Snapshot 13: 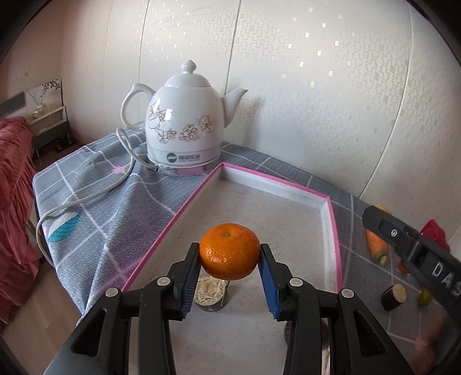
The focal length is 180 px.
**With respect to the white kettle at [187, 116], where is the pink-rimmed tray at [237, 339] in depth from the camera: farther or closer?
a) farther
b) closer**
b)

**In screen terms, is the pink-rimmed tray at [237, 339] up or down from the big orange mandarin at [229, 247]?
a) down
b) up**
a)

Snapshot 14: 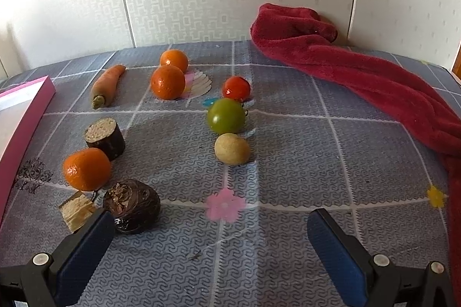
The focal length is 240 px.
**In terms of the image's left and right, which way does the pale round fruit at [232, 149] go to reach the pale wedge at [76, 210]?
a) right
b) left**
b)

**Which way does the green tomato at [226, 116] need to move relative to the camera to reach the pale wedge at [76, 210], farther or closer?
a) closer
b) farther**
a)

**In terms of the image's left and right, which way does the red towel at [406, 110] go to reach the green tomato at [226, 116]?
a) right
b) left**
b)

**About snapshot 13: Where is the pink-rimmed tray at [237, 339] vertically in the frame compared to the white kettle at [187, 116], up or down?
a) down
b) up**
a)

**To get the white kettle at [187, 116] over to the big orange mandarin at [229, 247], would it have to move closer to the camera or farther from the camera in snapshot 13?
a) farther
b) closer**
b)

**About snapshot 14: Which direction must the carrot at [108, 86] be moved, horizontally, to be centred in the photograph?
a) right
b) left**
a)

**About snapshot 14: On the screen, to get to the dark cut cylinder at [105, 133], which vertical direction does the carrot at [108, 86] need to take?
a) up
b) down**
b)

